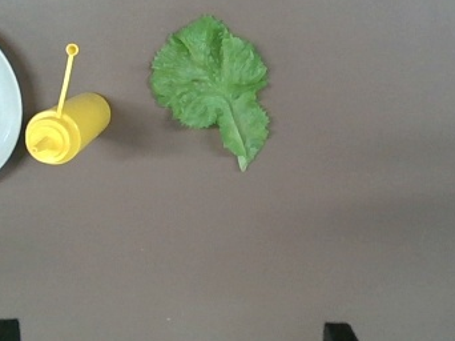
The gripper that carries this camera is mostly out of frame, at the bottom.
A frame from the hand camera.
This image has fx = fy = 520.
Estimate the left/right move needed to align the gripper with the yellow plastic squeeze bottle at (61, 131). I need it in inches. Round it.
4 in to the left
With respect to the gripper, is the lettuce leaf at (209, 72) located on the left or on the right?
right
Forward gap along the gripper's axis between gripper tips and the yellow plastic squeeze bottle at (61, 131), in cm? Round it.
about 27 cm
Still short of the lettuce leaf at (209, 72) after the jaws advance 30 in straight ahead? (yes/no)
no
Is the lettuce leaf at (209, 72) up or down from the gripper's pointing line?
up
